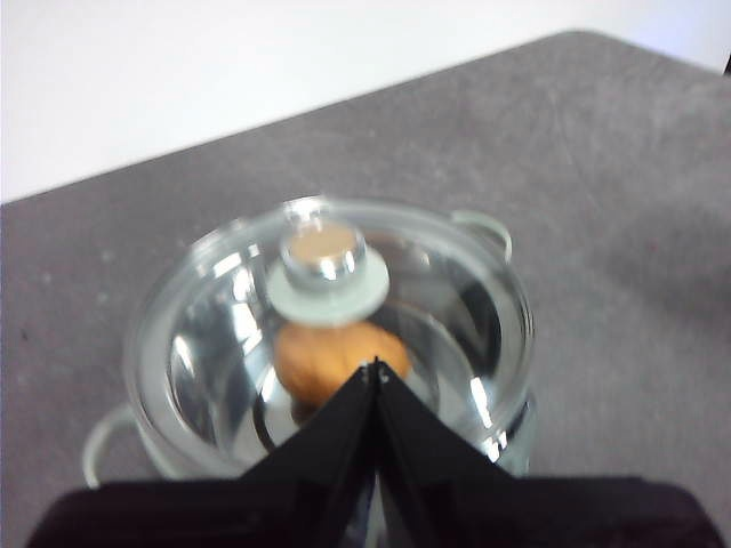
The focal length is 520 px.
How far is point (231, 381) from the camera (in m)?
0.374
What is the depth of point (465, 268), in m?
0.368
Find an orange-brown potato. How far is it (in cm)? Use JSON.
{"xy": [340, 357], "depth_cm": 34.6}
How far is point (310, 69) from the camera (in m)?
0.795
